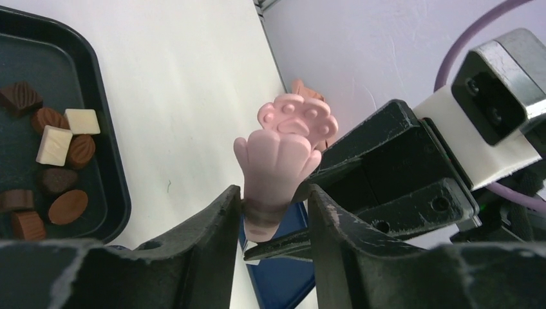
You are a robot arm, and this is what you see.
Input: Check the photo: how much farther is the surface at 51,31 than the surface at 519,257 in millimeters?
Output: 259 mm
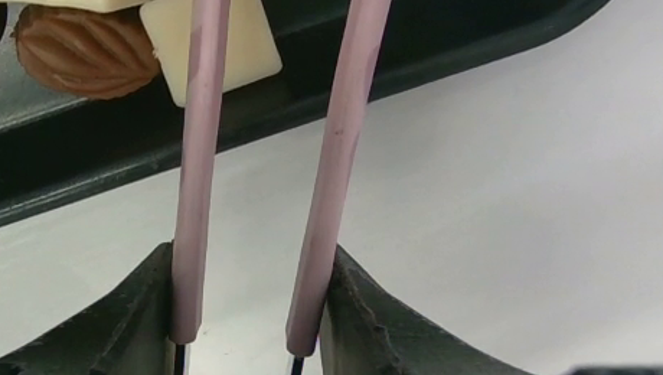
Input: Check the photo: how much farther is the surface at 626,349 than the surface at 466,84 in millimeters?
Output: 84 mm
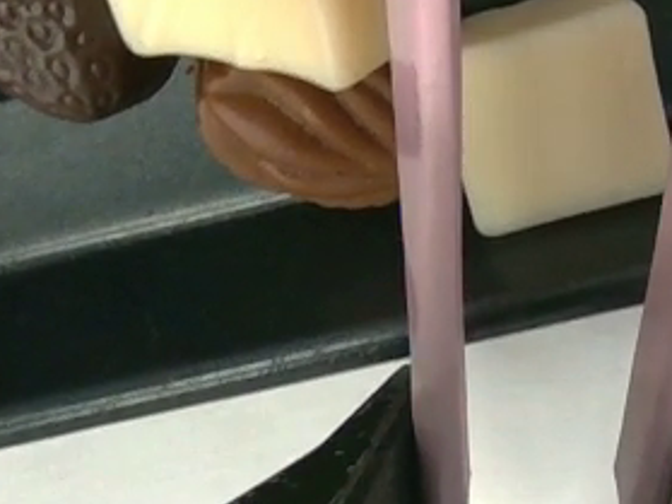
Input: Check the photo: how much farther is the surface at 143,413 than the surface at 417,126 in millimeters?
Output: 49 mm
